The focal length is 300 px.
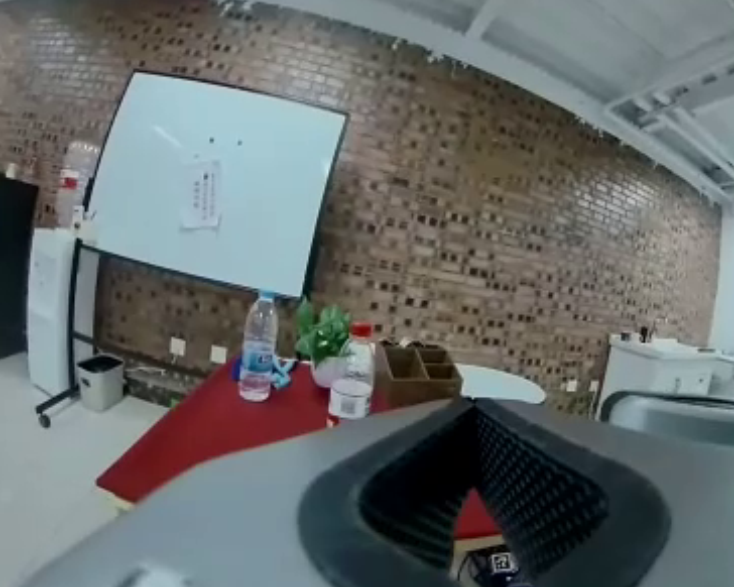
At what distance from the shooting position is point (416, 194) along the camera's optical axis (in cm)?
172.8

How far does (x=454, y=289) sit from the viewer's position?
1.80 metres

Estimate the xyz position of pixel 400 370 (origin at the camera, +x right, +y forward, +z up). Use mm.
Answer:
(84, 833, -210)

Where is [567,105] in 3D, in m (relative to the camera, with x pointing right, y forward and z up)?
(1.435, 1.682, 1.436)

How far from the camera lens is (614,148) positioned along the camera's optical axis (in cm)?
174.0

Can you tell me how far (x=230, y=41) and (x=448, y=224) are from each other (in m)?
1.81

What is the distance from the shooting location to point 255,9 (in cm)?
154.1

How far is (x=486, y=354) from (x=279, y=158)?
1640 mm

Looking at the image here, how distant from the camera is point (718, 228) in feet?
6.22

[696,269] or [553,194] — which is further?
[696,269]

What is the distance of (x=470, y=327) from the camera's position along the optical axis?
6.030 feet

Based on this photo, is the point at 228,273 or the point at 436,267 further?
the point at 436,267

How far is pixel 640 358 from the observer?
5.373 ft

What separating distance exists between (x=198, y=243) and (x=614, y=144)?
2.94 m

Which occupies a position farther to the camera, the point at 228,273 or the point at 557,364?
the point at 557,364

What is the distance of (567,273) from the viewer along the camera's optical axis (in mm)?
1830

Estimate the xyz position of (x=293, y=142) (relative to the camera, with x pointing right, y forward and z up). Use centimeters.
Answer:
(-37.7, 138.2, 69.4)

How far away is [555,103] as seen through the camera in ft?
5.53

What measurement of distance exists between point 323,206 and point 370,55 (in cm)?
109.7

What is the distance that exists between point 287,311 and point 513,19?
2456 millimetres

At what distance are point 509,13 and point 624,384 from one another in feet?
9.64
